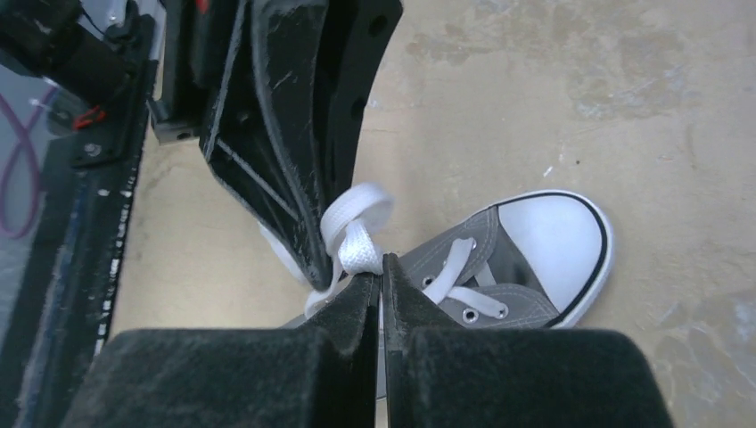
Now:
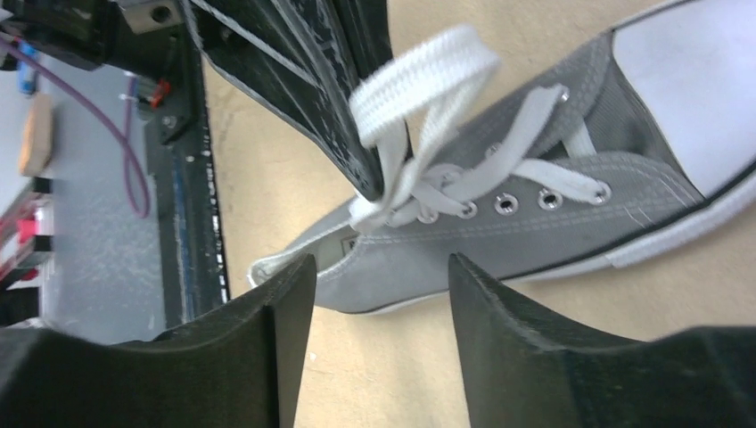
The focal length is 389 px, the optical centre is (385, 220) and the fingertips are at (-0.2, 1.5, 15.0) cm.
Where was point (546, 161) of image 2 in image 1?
[468, 288]
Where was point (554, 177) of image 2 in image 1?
[474, 299]
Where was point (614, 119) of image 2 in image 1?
[505, 262]
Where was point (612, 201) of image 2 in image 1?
[508, 317]
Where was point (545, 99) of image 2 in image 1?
[463, 247]
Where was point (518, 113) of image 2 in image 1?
[448, 256]
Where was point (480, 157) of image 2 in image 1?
[420, 284]
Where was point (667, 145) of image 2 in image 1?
[538, 281]
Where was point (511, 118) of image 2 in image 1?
[441, 258]
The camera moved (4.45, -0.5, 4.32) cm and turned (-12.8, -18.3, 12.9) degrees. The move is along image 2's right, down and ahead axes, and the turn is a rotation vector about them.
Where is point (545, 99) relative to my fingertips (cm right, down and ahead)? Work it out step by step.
Same point in image 1: (463, 247)
Lens distortion: small
With the camera's turn undone = (463, 247) rotated by (12.8, 18.3, -12.9) degrees = (603, 121)
Parallax in x = 603 - 545 = 58 px
Pixels from centre = 603 - 385 = 218 px
Depth = (focal length · move right - pixels from centre · move ahead) / parallax = (389 · 4.45 - 218 · 4.32) / 58 = (1731.05 - 941.76) / 58 = 789.29 / 58 = 13.6 cm
Right of the camera = (x - centre x) · depth / focal length = (545 - 385) · 13.6 / 389 = 5.6 cm
Down from the camera = (y - centre y) · depth / focal length = (99 - 220) · 13.6 / 389 = -4.2 cm
Offset = (right, down, depth) - fingertips = (5.6, -4.2, 13.6) - (-0.2, 1.5, 15.0) = (5.8, -5.7, -1.4) cm
If I closed now, would that point be between the fingertips? no
